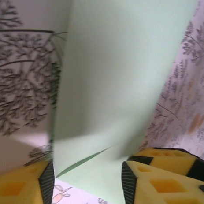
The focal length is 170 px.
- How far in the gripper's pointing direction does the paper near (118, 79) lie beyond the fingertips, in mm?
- approx. 36 millimetres
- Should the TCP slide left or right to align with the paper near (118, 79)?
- right
